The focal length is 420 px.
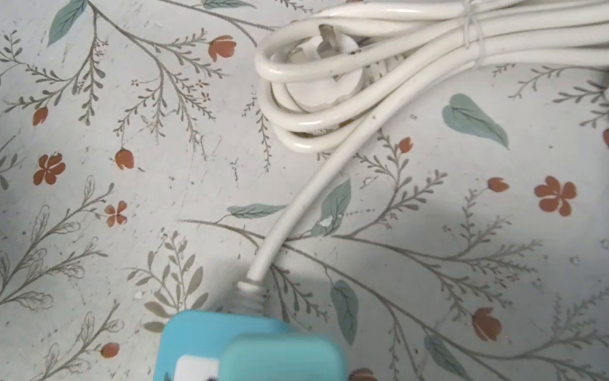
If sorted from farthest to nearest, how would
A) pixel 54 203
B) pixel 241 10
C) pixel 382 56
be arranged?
pixel 241 10 > pixel 54 203 > pixel 382 56

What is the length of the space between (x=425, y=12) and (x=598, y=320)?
5.38 inches

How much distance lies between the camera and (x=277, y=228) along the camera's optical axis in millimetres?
182

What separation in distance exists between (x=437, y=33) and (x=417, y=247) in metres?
0.087

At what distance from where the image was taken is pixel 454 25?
0.597 feet

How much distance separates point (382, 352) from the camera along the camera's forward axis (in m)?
0.168

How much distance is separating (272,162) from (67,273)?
10.4 centimetres

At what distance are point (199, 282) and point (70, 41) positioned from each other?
153 millimetres

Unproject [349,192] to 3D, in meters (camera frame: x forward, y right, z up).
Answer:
(0.189, 0.020, 0.000)

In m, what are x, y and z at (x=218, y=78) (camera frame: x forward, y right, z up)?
(0.213, -0.046, 0.055)

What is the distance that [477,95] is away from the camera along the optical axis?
0.201 m

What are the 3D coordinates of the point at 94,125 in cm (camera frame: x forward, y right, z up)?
(20.9, -10.9, 3.2)

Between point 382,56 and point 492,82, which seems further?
point 492,82

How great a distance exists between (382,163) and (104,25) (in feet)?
0.566

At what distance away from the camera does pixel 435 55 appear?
0.581 feet

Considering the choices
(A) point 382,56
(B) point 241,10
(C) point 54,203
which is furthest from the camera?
(B) point 241,10

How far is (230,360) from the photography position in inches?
3.21

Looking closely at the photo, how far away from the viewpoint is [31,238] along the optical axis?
192mm

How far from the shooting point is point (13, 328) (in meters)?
0.179

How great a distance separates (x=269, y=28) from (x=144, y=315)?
0.484 ft

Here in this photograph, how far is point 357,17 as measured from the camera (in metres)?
0.196

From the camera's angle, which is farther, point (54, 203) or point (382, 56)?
point (54, 203)

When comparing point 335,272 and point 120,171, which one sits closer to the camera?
point 335,272
